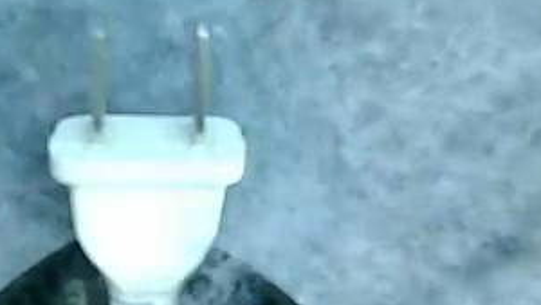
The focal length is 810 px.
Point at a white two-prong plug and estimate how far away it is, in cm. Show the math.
Pixel: (150, 175)
Edges: (75, 224), (242, 173)
Size in pixels = sqrt((242 - 75)^2 + (224 - 173)^2) = 175 px
Physical size ≈ 2.3 cm
Depth = focal length * physical size / size in pixels = 810 * 2.3 / 175 = 10.6 cm
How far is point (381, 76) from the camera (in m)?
0.111
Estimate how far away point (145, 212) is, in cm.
10.2
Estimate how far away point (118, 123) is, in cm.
10.8
